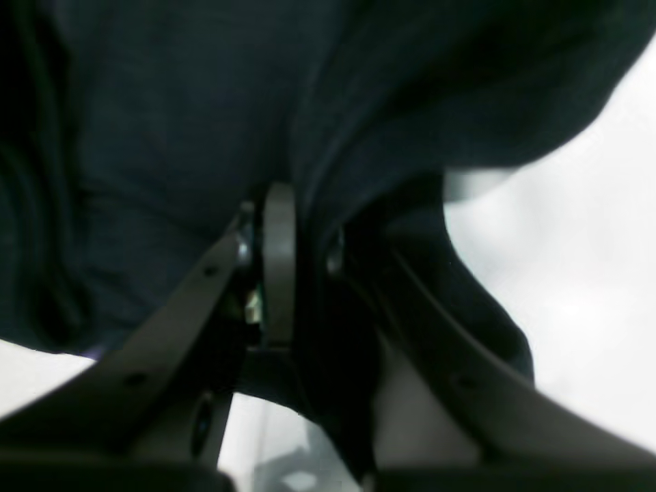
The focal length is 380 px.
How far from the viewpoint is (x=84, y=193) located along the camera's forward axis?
16.2 cm

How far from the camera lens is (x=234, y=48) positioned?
0.15 meters

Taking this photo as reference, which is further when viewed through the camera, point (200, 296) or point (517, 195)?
point (517, 195)

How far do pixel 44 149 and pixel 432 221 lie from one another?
172 millimetres

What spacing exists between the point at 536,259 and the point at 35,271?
0.23 m

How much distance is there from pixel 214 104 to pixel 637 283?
0.628 ft

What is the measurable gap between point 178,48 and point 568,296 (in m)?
0.20

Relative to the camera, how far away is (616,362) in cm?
17.3

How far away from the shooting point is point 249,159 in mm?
157

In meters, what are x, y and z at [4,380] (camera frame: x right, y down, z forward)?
(-0.210, 0.087, 0.225)

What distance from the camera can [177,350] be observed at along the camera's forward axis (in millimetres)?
61

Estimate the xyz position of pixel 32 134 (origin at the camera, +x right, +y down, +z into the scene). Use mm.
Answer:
(-134, -50, 158)

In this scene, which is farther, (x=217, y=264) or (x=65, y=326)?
(x=65, y=326)

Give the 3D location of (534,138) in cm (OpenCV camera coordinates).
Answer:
(7.6, -4.0, 14.6)

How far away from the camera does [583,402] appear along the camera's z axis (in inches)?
7.03

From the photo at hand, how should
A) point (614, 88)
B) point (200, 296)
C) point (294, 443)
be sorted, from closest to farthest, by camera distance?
1. point (200, 296)
2. point (614, 88)
3. point (294, 443)

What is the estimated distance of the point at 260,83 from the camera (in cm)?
15.1

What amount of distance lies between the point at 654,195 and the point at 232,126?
0.563 feet

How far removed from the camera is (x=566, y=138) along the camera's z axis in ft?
0.50

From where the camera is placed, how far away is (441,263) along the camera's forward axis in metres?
0.15

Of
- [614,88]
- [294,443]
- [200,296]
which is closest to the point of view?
[200,296]

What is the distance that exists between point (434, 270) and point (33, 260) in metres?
0.18

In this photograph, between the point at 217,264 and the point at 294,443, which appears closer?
the point at 217,264
